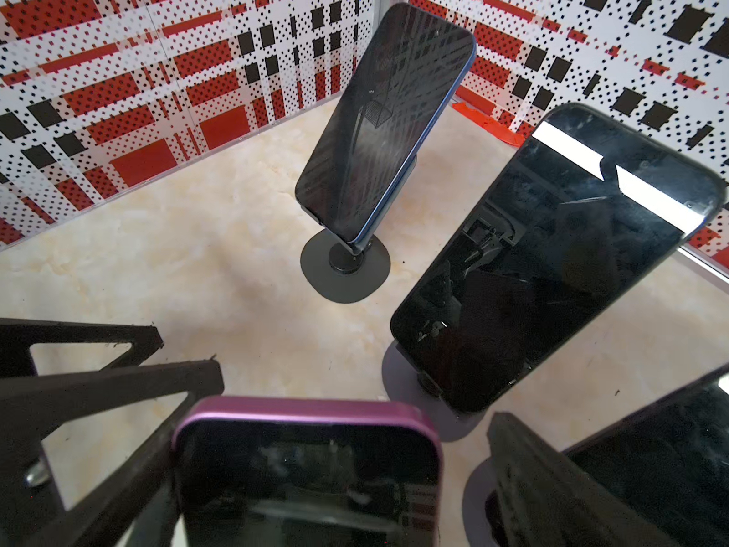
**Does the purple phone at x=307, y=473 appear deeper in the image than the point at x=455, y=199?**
no

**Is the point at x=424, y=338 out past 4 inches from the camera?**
yes

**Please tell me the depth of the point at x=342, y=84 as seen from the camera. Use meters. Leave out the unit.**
0.514

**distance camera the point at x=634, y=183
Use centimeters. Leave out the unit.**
13.2

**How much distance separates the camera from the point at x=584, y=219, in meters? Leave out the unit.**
0.142

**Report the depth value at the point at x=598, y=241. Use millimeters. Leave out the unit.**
141

